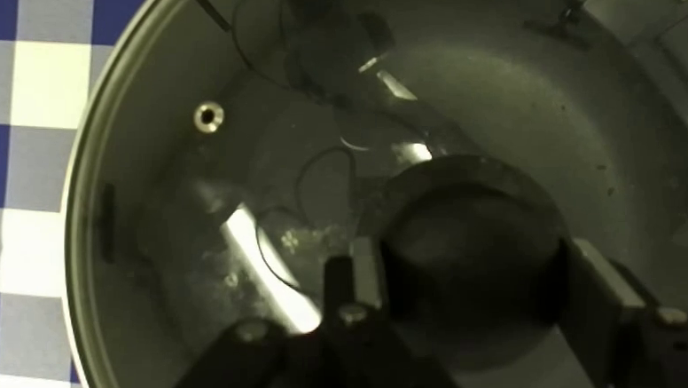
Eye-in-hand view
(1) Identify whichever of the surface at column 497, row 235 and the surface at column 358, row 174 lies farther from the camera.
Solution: the surface at column 358, row 174
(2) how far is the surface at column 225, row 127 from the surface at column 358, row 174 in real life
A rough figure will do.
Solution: 47 mm
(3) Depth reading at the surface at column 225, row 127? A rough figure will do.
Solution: 218 mm
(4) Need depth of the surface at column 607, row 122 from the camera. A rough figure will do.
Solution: 215 mm
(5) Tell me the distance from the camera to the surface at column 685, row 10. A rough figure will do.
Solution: 200 mm
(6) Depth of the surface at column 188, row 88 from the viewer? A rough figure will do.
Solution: 217 mm
